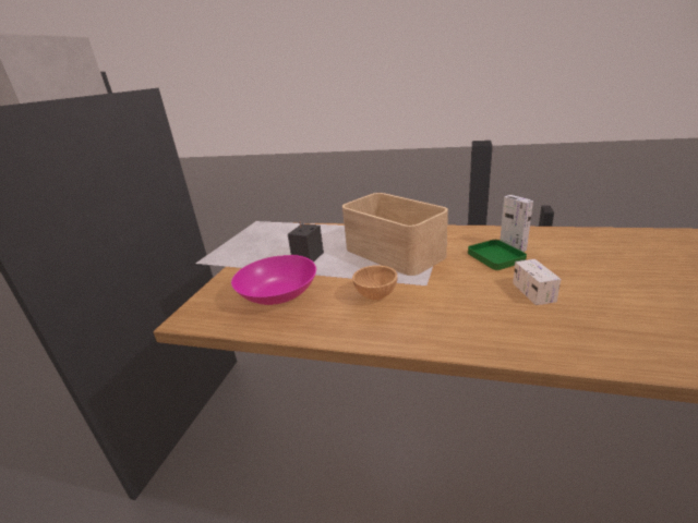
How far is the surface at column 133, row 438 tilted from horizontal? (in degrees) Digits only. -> 90
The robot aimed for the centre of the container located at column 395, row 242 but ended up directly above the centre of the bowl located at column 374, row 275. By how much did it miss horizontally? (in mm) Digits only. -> 206
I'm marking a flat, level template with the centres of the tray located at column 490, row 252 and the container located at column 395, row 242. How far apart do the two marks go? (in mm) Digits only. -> 244
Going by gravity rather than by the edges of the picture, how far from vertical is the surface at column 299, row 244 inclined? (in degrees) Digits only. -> 0
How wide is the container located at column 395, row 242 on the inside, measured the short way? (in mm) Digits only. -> 132
